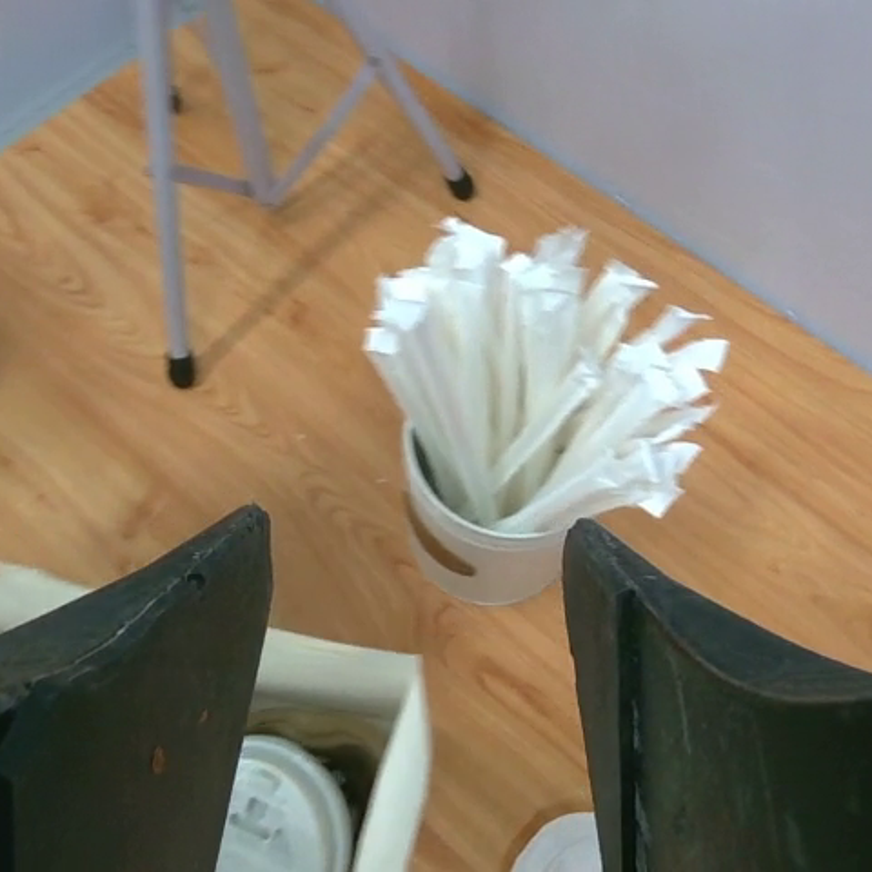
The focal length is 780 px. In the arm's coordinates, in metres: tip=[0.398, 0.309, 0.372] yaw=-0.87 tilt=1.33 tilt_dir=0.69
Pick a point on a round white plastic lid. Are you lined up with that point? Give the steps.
Round white plastic lid: pixel (291, 822)
Spot straight below the gripper: (416, 718)
Error right in the picture ~ -0.052 m
Error up in the picture ~ -0.054 m
Picture right, in the arm's axes = (cos(yaw), sin(yaw)) = (cos(-0.87), sin(-0.87)) = (0.645, -0.764)
Picture up, in the arm's axes = (-sin(yaw), cos(yaw)) = (0.764, 0.645)
Move = error right * picture right + error up * picture up = -0.052 * (0.645, -0.764) + (-0.054) * (0.764, 0.645) = (-0.075, 0.005) m
New position = tip + move = (0.398, 0.309) + (-0.075, 0.005) = (0.323, 0.314) m
Distance to move = sqrt((-0.075)**2 + 0.005**2) = 0.075 m
Lined up (within 0.02 m)? 0.075 >= 0.02, so no
